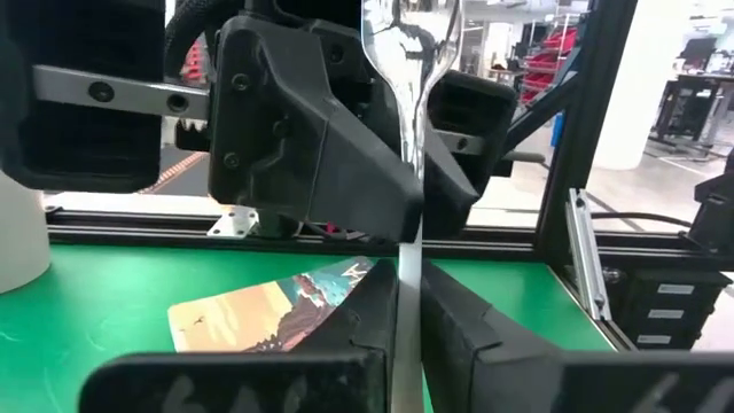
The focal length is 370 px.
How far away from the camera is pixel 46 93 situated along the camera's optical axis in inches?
4.46

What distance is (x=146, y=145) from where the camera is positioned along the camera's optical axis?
13.2 centimetres

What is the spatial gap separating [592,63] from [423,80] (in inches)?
15.77

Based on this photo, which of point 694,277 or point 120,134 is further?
point 694,277

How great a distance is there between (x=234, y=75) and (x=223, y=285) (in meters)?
0.373

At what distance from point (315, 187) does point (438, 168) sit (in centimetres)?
4.0

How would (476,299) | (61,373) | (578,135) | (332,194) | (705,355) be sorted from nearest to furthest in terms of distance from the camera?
(705,355) < (476,299) < (332,194) < (61,373) < (578,135)

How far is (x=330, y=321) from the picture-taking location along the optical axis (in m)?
0.068

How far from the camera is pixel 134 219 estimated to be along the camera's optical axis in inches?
21.41

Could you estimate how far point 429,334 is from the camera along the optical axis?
0.082 meters

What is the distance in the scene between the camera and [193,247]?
0.512 meters

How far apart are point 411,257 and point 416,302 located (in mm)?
12

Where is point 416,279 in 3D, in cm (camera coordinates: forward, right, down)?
(9.2, 1.1, 1.7)

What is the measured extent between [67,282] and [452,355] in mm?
518

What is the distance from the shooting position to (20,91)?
0.361 ft

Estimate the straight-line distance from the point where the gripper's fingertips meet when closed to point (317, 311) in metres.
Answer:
0.308

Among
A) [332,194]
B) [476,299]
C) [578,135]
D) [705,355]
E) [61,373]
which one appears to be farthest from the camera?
[578,135]

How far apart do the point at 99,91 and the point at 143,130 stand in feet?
0.056

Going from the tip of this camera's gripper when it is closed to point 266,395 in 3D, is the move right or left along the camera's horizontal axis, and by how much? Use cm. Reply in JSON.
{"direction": "left", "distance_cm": 2.0}

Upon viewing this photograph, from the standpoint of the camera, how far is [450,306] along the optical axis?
0.241 feet

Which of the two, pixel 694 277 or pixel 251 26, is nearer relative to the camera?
pixel 251 26

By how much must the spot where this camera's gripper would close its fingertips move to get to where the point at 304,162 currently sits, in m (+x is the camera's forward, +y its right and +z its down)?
(0.008, -0.031, -0.034)

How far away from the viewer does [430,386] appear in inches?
3.15

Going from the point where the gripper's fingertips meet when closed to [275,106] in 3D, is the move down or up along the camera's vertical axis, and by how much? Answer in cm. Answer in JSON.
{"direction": "up", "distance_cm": 5.2}

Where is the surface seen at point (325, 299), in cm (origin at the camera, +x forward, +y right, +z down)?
(41.4, -5.0, 10.0)

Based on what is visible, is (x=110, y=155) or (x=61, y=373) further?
(x=61, y=373)

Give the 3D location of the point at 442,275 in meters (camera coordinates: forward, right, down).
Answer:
(0.091, 0.018, 0.016)
